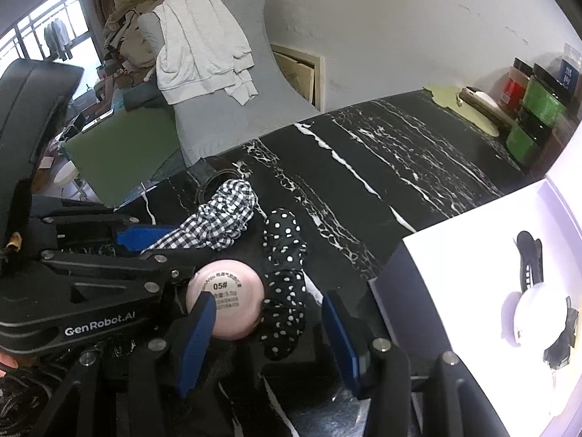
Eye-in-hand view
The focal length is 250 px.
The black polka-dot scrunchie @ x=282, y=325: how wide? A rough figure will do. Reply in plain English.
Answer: Looks like 2 centimeters.
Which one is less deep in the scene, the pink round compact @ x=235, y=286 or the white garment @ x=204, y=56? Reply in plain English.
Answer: Closer: the pink round compact
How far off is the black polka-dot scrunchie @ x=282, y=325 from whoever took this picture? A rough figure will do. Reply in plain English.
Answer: Around 13 centimeters.
